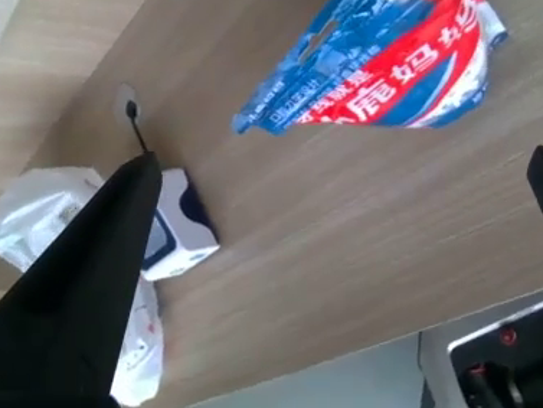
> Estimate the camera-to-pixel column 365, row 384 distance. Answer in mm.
1359 millimetres
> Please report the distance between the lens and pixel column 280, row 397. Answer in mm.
1559 millimetres
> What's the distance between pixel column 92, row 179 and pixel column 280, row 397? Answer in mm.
1137 millimetres
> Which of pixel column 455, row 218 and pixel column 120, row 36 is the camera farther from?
pixel column 120, row 36
